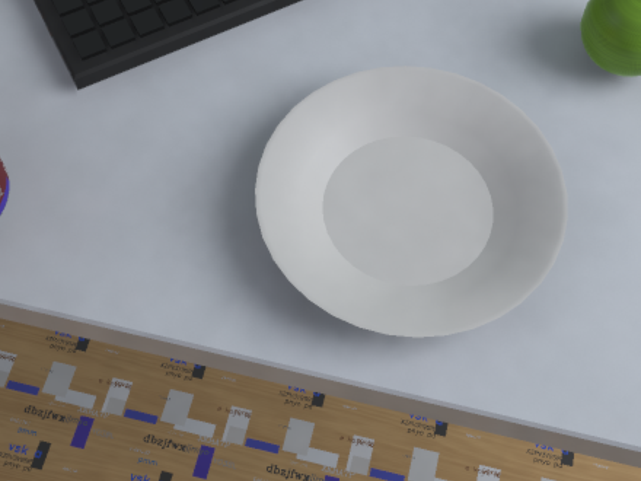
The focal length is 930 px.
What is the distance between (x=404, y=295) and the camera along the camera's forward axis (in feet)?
1.639

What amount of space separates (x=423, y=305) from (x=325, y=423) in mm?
780

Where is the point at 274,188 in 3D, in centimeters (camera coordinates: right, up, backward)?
(-2.6, 2.9, -51.6)

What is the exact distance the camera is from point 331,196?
1.743 feet

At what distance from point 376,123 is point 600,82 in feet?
0.475

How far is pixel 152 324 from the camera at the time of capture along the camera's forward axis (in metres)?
0.498

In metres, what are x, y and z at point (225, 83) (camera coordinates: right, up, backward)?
(-0.059, 0.096, -0.572)

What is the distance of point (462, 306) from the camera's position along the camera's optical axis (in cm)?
48.8

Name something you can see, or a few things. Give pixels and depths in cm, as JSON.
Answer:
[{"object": "plate", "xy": [411, 201], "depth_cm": 53.0}]

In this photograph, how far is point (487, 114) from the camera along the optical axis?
542mm

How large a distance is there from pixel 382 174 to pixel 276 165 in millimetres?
63

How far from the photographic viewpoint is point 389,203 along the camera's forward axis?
529mm

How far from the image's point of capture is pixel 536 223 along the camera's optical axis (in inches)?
20.11

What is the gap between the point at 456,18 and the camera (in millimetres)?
597
